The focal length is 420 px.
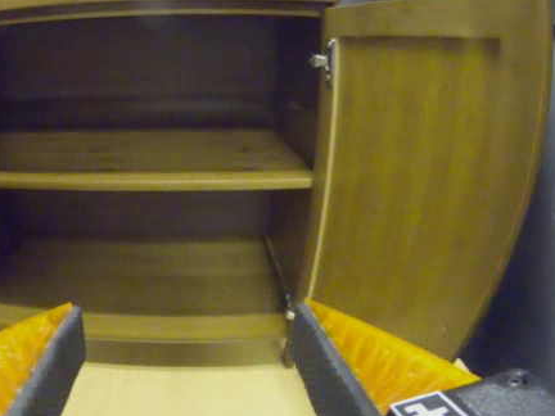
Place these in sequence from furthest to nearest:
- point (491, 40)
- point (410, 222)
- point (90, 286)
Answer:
point (90, 286) > point (410, 222) > point (491, 40)

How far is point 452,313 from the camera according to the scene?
282 millimetres

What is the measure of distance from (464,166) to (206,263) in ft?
2.005

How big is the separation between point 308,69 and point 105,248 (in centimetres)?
58.5

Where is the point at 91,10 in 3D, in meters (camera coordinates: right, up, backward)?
(-0.193, 0.240, -0.358)

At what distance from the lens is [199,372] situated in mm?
621

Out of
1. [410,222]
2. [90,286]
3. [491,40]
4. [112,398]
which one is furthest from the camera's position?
[90,286]

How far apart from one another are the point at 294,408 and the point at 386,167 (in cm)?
43.9

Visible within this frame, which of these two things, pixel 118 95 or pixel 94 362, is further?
pixel 118 95

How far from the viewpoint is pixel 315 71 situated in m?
0.483

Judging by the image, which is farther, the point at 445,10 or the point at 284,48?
the point at 284,48

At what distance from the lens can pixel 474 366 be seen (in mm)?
1005

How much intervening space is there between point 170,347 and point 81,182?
38.8 cm

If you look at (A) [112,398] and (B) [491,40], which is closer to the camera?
(B) [491,40]

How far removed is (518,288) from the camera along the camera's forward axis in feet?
2.910

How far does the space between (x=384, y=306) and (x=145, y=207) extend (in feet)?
1.986

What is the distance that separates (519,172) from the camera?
21.6 cm

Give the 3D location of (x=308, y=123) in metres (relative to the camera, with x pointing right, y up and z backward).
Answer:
(0.045, 0.127, -0.543)

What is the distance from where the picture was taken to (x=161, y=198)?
83.4cm

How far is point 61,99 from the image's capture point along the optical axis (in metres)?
0.707

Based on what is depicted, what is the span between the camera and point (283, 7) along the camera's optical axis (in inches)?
15.76

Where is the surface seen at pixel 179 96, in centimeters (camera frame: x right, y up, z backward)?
(-19.2, 25.0, -76.8)

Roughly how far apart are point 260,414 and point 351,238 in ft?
1.136
